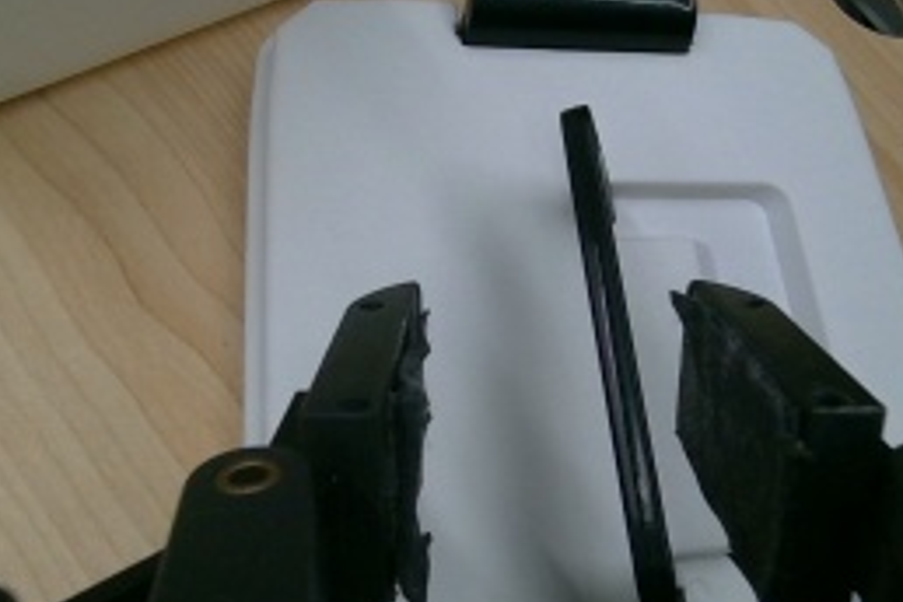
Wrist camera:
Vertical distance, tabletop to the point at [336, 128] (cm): 2.8
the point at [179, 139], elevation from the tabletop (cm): 0.0
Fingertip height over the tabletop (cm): 9.1
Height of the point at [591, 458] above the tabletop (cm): 2.8
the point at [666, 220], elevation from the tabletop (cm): 2.2
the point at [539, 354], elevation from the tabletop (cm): 2.7
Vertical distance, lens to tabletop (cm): 19.5
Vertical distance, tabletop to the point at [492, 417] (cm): 2.7
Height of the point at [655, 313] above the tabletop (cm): 2.4
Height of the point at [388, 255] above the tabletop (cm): 2.7
